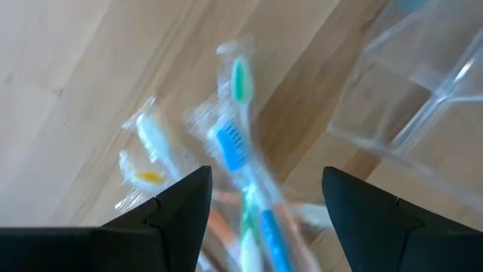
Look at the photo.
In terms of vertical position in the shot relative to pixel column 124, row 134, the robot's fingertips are further down.
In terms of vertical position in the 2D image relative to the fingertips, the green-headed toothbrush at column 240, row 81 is further up.
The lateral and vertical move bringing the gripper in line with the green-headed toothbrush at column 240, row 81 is 1.2 cm to the left and 3.4 cm up.
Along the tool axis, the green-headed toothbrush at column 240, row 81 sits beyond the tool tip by 7.1 cm.
